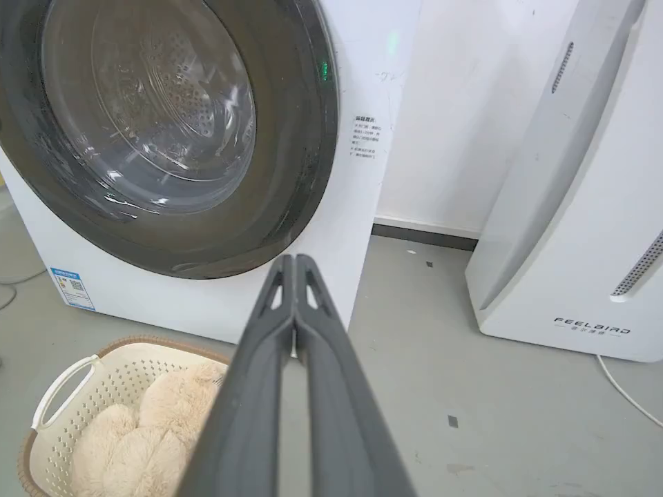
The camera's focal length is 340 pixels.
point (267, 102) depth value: 0.35 m
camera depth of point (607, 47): 0.49 m
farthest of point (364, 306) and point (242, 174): point (364, 306)
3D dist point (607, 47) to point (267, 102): 0.48 m
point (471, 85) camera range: 0.81 m
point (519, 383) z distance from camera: 0.73 m
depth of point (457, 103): 0.83 m
